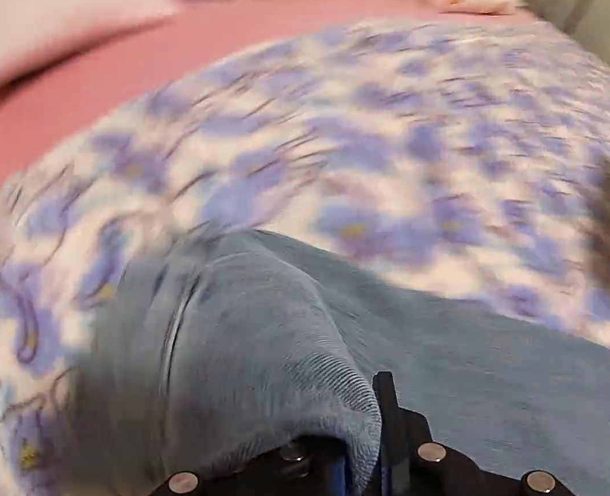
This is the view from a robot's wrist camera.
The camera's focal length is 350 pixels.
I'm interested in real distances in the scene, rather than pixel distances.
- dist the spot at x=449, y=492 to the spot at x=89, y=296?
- 216mm.
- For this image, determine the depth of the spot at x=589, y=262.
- 258mm.
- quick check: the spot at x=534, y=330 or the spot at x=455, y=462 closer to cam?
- The spot at x=455, y=462.
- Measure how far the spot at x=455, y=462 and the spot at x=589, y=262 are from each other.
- 309mm.
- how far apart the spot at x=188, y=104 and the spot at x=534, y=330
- 331mm.
